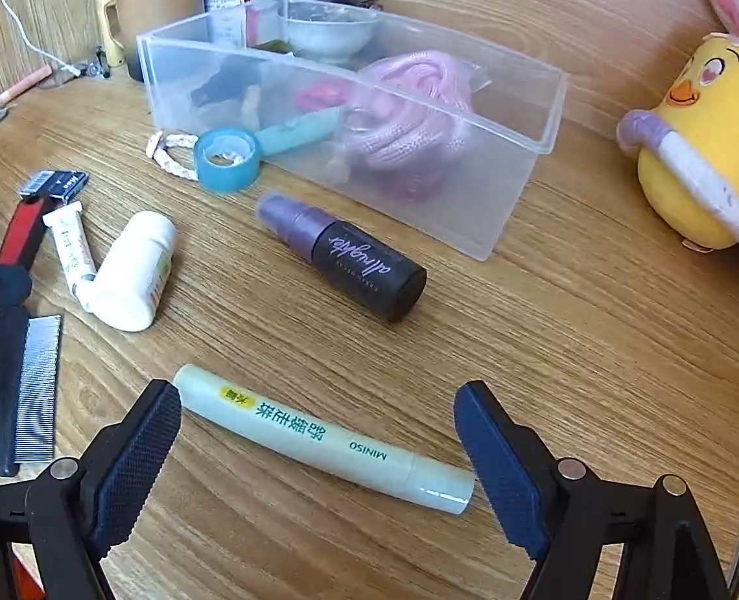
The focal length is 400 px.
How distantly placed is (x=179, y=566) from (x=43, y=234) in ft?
0.629

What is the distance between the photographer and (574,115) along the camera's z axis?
0.344 meters

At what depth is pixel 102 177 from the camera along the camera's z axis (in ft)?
0.694

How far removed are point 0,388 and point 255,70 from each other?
199mm

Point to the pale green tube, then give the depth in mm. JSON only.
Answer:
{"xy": [323, 440], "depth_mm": 119}

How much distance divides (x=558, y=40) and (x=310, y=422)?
39.7 cm

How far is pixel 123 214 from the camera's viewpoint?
0.629 feet

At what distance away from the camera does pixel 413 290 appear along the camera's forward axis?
0.159m

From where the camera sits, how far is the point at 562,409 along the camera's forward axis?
153 millimetres

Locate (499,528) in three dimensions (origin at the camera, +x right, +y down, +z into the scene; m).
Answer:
(0.048, 0.080, 0.120)

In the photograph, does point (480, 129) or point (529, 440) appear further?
point (480, 129)

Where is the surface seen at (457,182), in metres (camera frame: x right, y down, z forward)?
(0.041, -0.053, 0.174)

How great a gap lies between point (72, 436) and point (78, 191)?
166 millimetres

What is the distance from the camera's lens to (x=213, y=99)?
0.208 m

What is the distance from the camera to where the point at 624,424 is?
15.1 centimetres

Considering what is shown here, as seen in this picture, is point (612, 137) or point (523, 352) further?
point (612, 137)

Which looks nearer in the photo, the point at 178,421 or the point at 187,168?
the point at 178,421

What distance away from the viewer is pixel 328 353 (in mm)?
157
